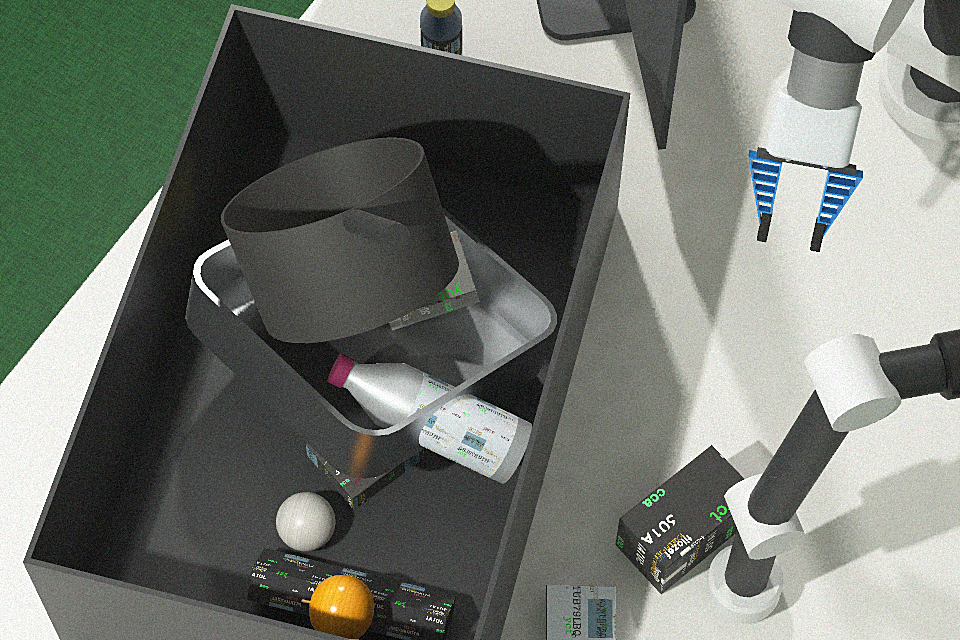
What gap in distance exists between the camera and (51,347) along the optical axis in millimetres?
2360

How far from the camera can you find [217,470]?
7.534ft

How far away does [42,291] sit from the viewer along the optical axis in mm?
3275

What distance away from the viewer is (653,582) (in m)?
2.239

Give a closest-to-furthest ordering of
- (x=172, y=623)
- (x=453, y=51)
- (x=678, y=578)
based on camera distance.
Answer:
(x=172, y=623) < (x=678, y=578) < (x=453, y=51)

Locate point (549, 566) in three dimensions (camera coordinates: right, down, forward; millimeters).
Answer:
(67, 238, 2256)

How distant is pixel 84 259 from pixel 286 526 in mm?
1176

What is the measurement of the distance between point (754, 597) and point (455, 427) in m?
0.326

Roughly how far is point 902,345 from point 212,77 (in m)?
0.740

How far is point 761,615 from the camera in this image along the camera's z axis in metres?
2.215

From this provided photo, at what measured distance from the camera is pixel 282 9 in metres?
3.490

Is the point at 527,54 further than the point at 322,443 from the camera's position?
Yes

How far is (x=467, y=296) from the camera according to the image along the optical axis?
2.275m

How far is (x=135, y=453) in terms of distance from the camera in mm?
2302

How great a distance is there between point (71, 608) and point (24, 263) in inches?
49.92

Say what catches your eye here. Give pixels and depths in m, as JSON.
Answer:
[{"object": "bottle", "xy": [441, 26], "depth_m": 2.428}]

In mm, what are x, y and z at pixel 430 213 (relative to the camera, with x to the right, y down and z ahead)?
(-45, -98, 2150)
